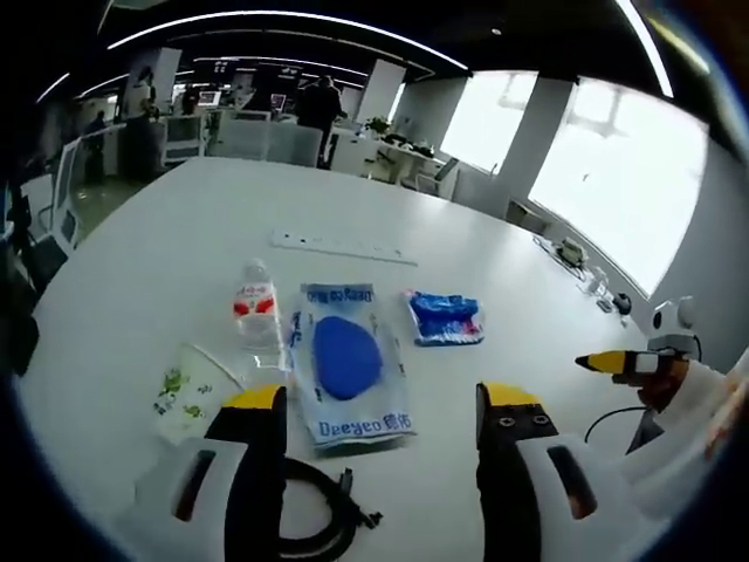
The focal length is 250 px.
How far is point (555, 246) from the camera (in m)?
1.31
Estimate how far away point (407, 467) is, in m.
0.18
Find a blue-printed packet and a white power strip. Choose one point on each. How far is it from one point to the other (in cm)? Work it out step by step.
Blue-printed packet: at (376, 416), depth ≈ 20.8 cm
White power strip: at (282, 239), depth ≈ 42.0 cm
Offset across the image ≈ 26.5 cm
Depth offset = 42.0 - 20.8 = 21.2 cm
Straight-line distance = sqrt(offset across the image^2 + depth offset^2) = sqrt(26.5^2 + 21.2^2) = 33.9 cm
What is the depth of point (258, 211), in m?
0.48
